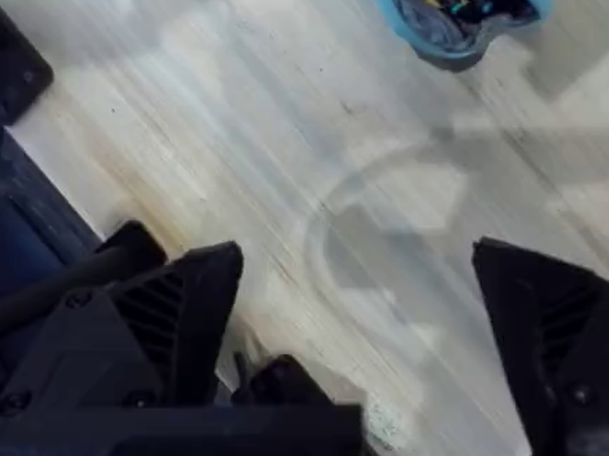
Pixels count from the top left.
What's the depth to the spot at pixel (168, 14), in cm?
40.1

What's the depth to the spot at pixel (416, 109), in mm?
367

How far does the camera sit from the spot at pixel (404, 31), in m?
0.280

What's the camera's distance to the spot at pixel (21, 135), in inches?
18.1

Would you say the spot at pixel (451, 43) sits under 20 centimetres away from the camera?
No

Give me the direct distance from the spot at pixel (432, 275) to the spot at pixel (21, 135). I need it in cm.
36.5

